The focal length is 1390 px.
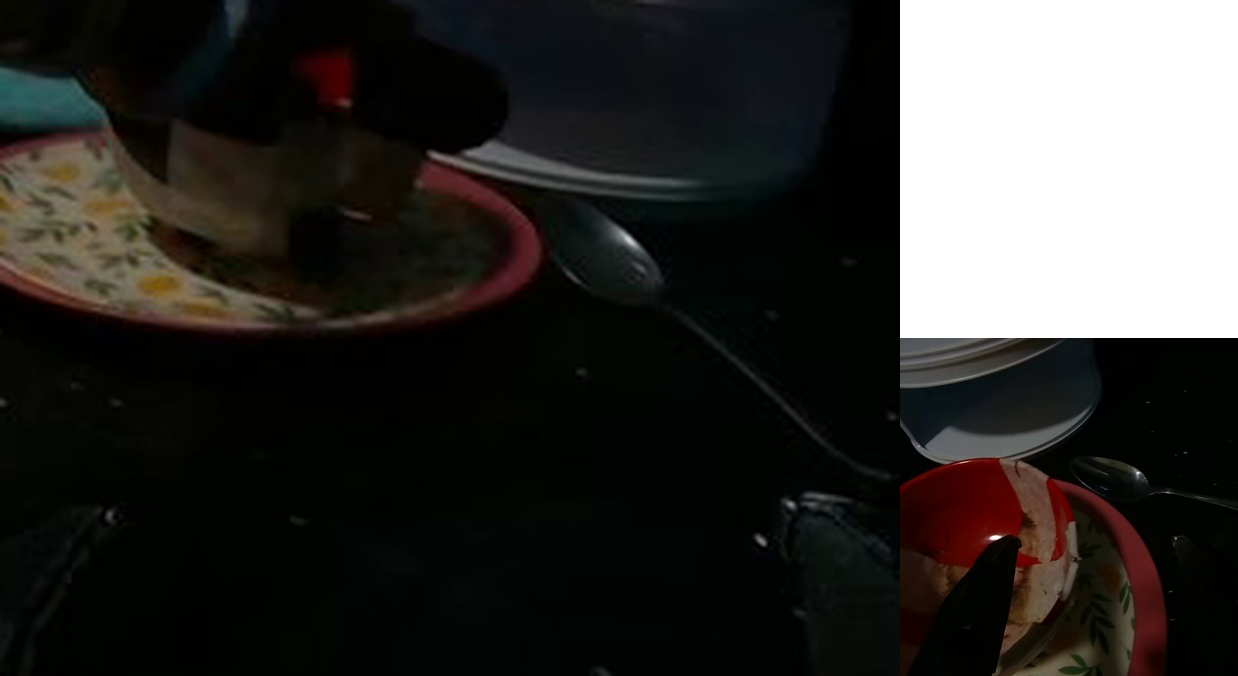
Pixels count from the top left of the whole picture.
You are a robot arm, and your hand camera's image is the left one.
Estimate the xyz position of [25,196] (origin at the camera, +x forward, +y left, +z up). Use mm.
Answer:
(492, 155, 52)

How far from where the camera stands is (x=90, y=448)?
364mm

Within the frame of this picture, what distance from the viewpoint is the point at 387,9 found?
14.13 inches

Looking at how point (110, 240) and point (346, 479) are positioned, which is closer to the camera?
point (346, 479)

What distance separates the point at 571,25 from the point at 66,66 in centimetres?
31.3

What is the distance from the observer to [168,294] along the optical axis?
43.6 cm

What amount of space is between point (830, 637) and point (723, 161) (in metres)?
0.511

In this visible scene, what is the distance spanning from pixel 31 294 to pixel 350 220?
138mm

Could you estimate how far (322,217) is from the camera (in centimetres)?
44.4

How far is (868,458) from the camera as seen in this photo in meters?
0.420

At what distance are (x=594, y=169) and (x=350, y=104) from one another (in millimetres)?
231

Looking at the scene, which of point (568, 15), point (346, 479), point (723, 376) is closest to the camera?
point (346, 479)

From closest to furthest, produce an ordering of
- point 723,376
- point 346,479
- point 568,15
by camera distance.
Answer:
point 346,479 < point 723,376 < point 568,15

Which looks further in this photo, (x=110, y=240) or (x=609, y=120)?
(x=609, y=120)

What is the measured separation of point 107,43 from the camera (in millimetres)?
297

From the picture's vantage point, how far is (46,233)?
1.540 ft

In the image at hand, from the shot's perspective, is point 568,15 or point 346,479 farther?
point 568,15

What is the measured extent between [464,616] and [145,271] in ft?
0.622

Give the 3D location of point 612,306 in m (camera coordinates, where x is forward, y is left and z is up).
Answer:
(0.497, -0.057, 0.012)

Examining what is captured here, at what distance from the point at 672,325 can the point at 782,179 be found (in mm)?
158

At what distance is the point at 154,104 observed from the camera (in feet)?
1.055

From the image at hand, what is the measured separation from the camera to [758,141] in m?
0.604

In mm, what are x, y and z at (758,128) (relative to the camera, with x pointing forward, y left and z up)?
(602, -131, 91)
